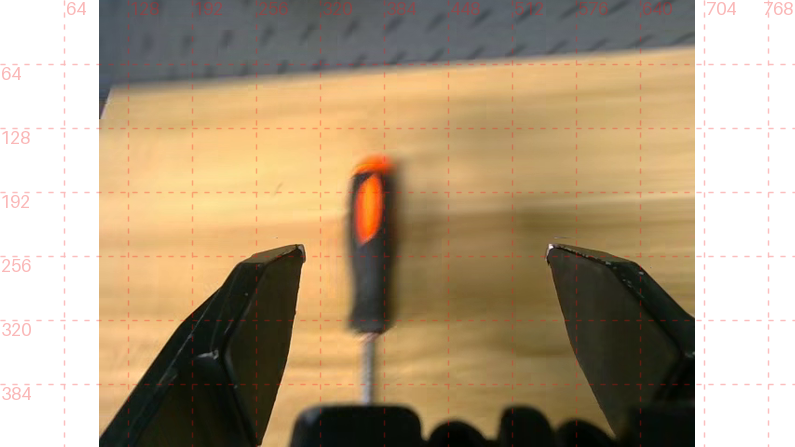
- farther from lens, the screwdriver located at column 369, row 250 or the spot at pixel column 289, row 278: screwdriver located at column 369, row 250
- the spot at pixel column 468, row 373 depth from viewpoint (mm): 166
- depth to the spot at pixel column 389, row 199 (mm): 193
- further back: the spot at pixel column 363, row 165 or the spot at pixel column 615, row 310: spot at pixel column 363, row 165
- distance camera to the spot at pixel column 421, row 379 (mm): 168
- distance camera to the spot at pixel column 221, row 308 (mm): 68
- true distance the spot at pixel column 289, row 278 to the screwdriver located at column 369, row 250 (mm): 88
